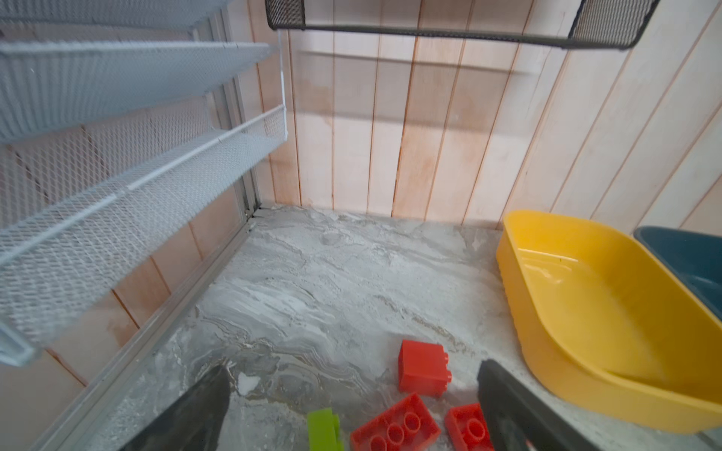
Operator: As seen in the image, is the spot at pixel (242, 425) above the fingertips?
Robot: no
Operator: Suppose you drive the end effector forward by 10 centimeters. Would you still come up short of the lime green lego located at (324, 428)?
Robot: no
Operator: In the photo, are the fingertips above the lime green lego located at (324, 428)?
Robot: yes
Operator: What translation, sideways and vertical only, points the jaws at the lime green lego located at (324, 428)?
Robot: left 2.2 centimeters; down 11.8 centimeters
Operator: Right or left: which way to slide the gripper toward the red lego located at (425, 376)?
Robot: right
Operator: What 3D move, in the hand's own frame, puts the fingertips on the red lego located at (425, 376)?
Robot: right 6.1 centimeters; down 11.8 centimeters; forward 8.0 centimeters
